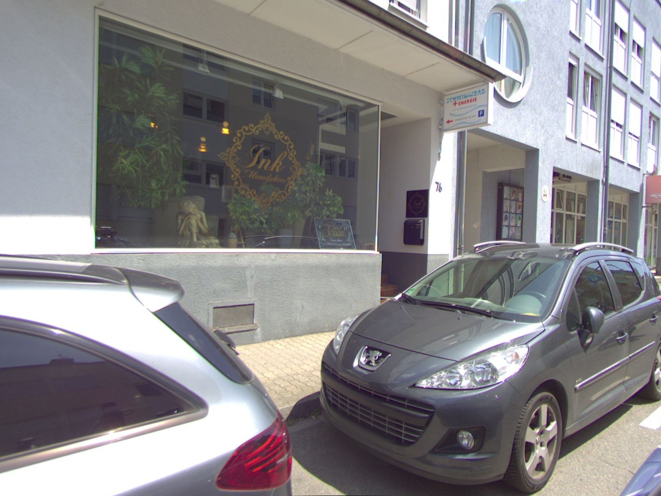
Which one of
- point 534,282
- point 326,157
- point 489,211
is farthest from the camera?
point 489,211

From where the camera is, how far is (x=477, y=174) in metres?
11.6

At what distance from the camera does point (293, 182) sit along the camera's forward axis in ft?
18.9

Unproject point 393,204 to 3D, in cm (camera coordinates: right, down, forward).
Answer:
(125, -81, 797)

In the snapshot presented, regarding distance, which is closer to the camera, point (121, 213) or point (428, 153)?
point (121, 213)

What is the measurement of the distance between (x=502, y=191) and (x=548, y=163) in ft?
5.86

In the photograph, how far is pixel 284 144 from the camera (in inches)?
217

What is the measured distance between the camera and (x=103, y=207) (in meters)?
4.60

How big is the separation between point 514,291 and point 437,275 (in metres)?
0.90

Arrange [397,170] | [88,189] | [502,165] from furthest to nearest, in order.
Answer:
1. [502,165]
2. [397,170]
3. [88,189]

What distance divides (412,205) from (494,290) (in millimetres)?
3490

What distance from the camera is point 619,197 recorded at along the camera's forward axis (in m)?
17.7

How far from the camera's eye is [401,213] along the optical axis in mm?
7839

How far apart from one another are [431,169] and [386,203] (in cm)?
118

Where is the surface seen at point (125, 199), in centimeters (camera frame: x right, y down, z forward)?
(-220, -50, 446)

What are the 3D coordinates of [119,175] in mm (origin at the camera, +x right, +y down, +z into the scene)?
(-2253, -750, 4436)

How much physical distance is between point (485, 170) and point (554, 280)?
357 inches

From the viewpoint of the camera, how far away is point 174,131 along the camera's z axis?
4695 mm

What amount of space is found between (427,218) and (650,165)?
43.7 feet

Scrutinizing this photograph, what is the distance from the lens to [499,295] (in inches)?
172

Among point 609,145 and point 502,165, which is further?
point 609,145

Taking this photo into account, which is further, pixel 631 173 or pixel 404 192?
pixel 631 173

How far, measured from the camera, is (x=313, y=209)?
6154mm
